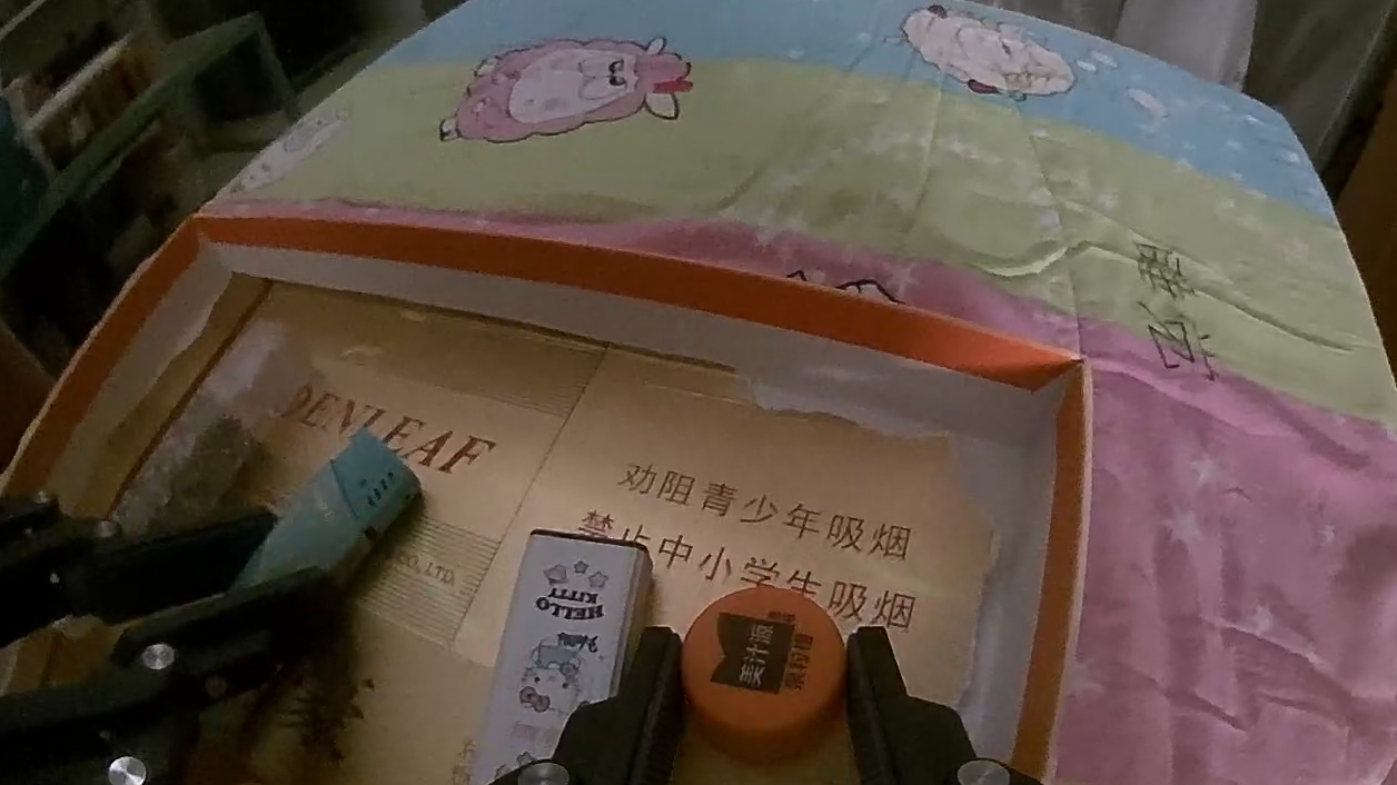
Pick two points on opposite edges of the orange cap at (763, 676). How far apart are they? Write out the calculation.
Real span: about 3.2 cm
Endpoints: (763, 586), (763, 761)
Apparent span = 761 - 586 = 175 px
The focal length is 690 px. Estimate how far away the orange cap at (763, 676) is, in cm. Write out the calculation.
Depth = focal length * real span / apparent span = 690 * 3.2 / 175 = 12.6 cm
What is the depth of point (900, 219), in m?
0.20
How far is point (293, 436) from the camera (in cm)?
16.1
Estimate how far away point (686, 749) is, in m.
0.12
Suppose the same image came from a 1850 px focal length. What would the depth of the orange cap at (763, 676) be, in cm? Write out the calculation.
Depth = focal length * real span / apparent span = 1850 * 3.2 / 175 = 33.8 cm
